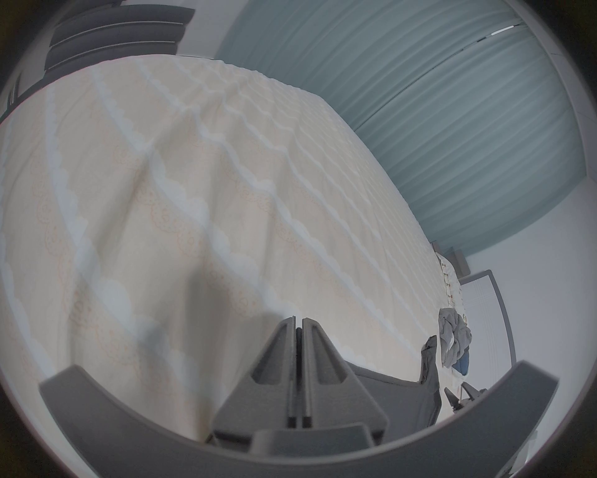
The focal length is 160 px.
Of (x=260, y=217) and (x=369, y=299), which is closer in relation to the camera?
(x=260, y=217)

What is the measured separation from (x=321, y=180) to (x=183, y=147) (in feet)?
0.651

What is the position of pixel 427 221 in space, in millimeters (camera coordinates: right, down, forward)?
(1202, -163, 1241)

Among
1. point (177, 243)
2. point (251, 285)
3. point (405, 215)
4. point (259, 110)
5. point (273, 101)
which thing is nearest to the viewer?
point (177, 243)

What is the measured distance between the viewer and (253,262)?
122mm

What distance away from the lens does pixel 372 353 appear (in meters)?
0.166

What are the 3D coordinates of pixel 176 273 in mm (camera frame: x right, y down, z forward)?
(-75, 21, 85)

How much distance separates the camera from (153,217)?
8.6 centimetres

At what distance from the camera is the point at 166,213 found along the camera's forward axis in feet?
0.305

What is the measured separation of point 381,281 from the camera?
9.77 inches

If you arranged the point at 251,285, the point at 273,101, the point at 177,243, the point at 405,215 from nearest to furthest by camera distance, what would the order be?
the point at 177,243
the point at 251,285
the point at 273,101
the point at 405,215

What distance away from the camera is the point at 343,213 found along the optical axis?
0.829 feet

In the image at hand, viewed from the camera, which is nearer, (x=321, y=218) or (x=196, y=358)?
(x=196, y=358)

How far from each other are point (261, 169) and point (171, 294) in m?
0.150

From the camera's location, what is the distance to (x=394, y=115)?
2.821ft

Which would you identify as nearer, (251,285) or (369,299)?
(251,285)

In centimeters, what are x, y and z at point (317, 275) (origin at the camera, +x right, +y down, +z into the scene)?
(2.0, 3.6, 16.1)

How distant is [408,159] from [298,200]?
4.286 feet

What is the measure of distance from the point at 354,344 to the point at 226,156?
0.243 m

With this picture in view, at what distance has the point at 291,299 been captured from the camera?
13.0 centimetres

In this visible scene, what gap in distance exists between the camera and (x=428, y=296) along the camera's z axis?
44.8cm

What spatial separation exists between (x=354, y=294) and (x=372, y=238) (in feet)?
0.453

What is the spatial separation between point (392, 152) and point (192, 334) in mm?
1430
